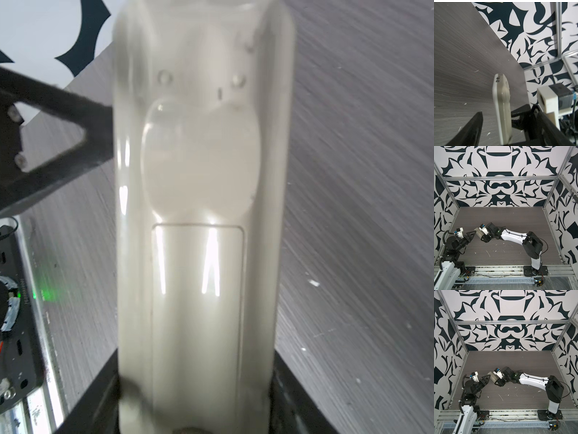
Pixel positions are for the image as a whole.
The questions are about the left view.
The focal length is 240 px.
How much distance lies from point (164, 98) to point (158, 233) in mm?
32

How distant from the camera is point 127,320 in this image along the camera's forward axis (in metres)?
0.066

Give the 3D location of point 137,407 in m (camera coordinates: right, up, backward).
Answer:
(-0.023, -0.051, -0.067)

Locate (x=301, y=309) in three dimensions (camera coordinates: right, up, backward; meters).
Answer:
(0.065, -0.068, -0.198)

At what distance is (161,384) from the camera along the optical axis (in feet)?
0.213

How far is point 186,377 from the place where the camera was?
2.56 inches

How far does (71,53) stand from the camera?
0.399 m

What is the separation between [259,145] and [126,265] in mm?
46

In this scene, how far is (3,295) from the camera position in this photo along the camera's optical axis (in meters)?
0.251

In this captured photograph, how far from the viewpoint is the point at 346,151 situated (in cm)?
22.2

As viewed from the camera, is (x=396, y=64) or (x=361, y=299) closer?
(x=361, y=299)

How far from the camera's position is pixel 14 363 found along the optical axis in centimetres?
24.1

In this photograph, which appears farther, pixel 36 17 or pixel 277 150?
pixel 36 17

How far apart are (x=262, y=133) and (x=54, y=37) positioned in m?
0.482

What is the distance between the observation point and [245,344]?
0.067 metres

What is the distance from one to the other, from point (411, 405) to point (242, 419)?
166mm

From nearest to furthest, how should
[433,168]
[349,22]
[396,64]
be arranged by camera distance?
[433,168]
[396,64]
[349,22]
